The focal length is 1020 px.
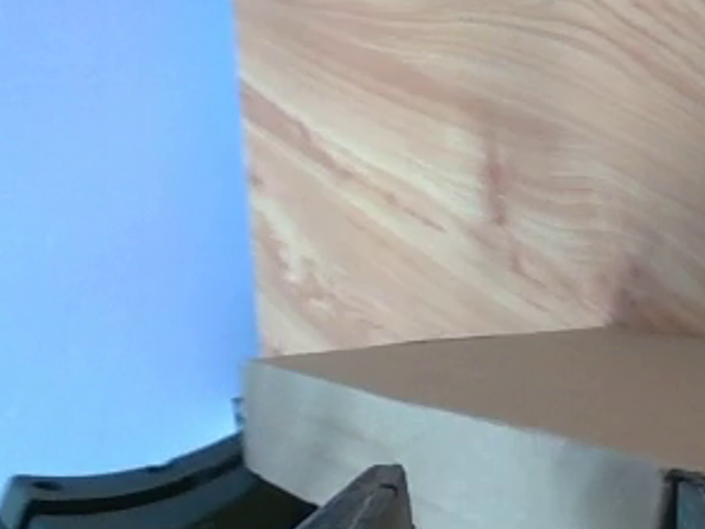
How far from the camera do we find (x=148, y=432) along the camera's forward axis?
81.8 cm

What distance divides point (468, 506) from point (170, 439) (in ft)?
2.205

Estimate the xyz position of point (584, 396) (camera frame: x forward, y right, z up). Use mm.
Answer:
(210, 49, -28)

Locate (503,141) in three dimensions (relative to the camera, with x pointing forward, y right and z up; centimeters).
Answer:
(40.1, 6.0, 4.8)

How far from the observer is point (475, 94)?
0.417m

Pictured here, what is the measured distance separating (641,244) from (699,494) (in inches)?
8.71

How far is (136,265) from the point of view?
76.8cm

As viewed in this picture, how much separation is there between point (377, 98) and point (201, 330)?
13.87 inches

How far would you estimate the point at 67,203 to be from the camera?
28.92 inches

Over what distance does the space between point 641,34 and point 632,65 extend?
0.035ft

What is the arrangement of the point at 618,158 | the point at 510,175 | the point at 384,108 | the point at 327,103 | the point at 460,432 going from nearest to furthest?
the point at 460,432 < the point at 618,158 < the point at 510,175 < the point at 384,108 < the point at 327,103

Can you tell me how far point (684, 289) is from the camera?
1.028ft

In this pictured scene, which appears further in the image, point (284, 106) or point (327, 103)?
point (284, 106)

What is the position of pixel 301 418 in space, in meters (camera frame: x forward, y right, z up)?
(0.260, -0.012, -0.039)

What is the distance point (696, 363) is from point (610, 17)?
128mm

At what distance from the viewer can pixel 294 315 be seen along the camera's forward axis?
0.679 metres

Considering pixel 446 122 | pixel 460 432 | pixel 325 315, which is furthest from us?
pixel 325 315

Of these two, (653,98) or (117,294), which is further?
(117,294)

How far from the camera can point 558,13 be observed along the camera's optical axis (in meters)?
0.354

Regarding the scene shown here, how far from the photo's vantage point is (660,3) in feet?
0.995

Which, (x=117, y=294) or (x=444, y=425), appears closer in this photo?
(x=444, y=425)

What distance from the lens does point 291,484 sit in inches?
10.53

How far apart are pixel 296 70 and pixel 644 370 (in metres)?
0.385
